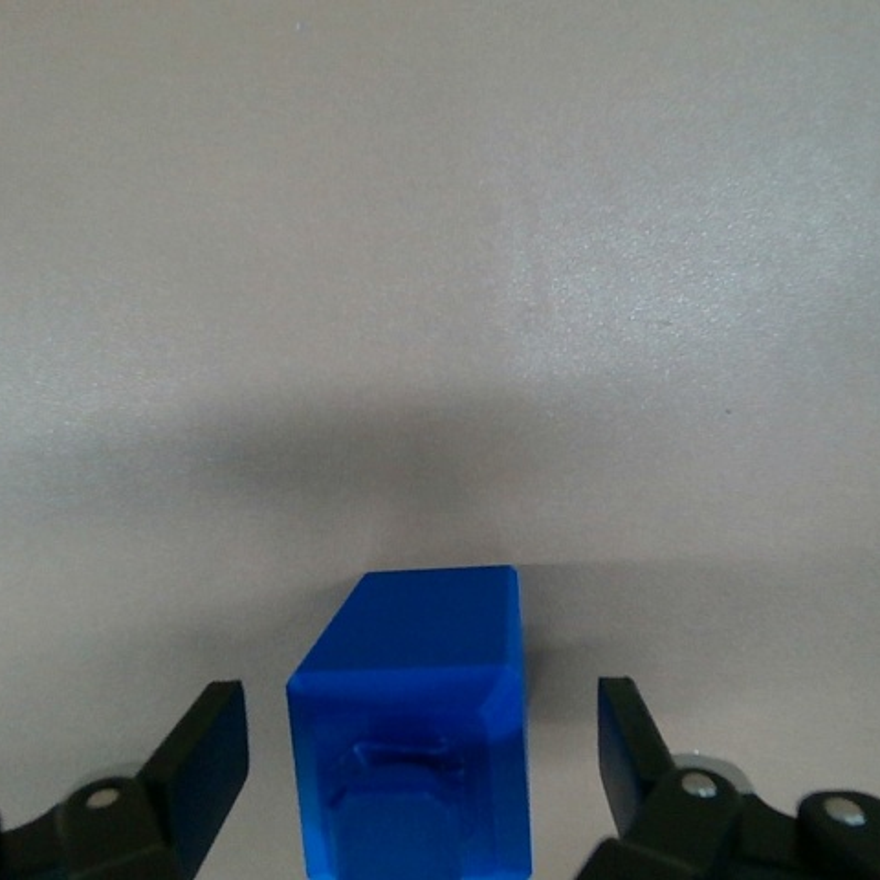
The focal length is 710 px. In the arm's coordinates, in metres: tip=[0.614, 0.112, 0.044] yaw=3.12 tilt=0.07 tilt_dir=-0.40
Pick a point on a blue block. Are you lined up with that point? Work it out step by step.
Blue block: at (417, 725)
Spot straight below the gripper: (427, 683)
Offset right in the picture ≈ 0.000 m
Offset up in the picture ≈ 0.001 m
Picture right, in the arm's axes = (cos(yaw), sin(yaw)) = (cos(3.12), sin(3.12)) = (-1.000, 0.022)
Picture up, in the arm's axes = (-sin(yaw), cos(yaw)) = (-0.022, -1.000)
Move = offset right · picture right + offset up · picture up = 0.000 · (-1.000, 0.022) + 0.001 · (-0.022, -1.000) = (0.000, -0.001) m
New position = tip + move = (0.614, 0.112) + (0.000, -0.001) = (0.614, 0.111) m
Length of the move = √(0.000² + (-0.001)²) = 0.001 m
Lined up (within 0.02 m)? 0.001 < 0.02, so yes
